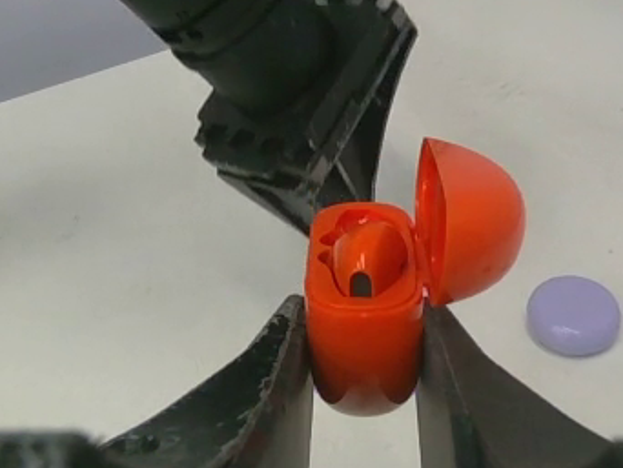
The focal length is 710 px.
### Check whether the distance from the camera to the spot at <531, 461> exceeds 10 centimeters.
No

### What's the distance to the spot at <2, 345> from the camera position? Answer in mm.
It's 432 millimeters away.

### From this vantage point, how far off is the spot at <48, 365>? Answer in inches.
Around 16.4 inches.

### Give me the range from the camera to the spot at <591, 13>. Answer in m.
It's 0.666 meters away.

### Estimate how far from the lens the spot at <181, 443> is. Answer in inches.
I'd say 3.0 inches.

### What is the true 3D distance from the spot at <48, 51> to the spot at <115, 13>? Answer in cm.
I'd say 7.9 centimeters.

